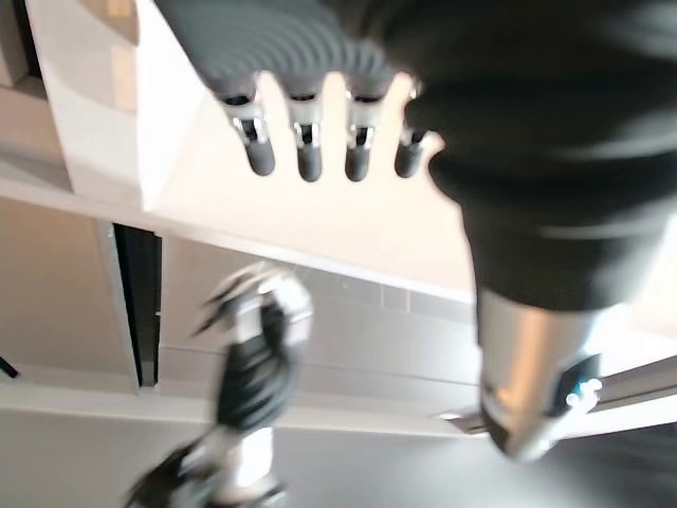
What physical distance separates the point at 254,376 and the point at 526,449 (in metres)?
0.22

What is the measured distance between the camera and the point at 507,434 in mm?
124

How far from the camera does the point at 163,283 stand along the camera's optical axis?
59.3cm

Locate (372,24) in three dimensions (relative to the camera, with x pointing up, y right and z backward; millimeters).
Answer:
(52, 6, -70)

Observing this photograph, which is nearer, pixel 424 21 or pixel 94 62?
pixel 424 21

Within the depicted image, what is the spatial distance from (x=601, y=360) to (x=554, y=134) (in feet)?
0.23

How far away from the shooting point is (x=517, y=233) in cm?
7.1

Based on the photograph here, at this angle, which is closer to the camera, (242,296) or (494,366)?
(494,366)

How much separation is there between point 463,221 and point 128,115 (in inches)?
10.71

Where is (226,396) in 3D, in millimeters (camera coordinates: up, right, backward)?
(-109, -105, -294)

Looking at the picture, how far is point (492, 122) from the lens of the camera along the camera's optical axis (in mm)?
61

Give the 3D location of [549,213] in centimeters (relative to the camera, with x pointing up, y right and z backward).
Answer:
(1.1, 3.9, -6.4)

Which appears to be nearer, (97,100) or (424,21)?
(424,21)

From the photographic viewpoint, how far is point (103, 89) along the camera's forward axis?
22.8cm

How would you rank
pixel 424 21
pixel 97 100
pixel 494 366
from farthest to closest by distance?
1. pixel 97 100
2. pixel 494 366
3. pixel 424 21

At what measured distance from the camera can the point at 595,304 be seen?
0.08m

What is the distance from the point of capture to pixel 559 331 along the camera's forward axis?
0.09 metres

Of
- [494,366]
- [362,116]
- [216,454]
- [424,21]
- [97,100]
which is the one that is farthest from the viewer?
[216,454]

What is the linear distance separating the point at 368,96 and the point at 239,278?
0.627 feet

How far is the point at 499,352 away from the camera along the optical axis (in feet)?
0.33

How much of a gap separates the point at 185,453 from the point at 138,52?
0.35 m

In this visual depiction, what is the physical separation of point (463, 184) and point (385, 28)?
0.04 metres

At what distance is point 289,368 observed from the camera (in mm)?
304
